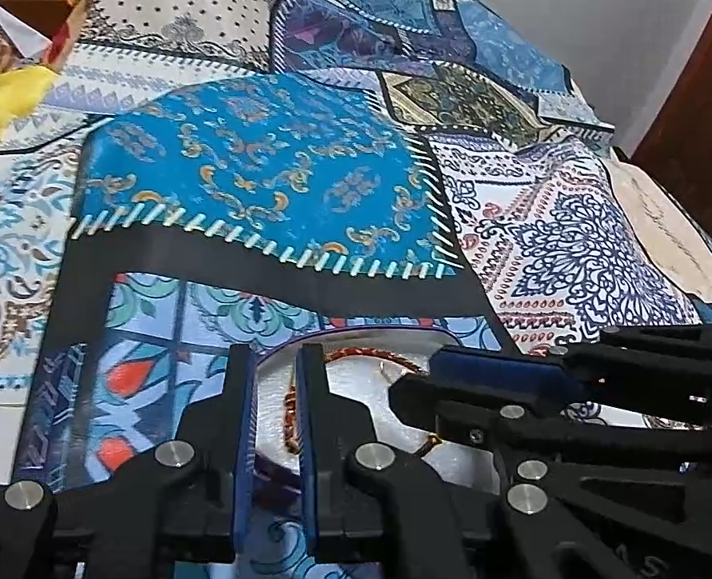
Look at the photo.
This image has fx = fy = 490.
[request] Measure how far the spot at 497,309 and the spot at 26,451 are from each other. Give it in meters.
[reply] 0.240 m
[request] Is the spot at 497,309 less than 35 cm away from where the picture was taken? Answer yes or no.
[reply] yes
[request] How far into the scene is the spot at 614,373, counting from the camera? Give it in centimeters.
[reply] 14.3 cm
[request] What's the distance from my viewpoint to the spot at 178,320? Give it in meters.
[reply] 0.195 m
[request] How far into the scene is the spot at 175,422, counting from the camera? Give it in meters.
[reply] 0.175 m
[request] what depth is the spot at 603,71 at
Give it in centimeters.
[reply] 179.2 cm
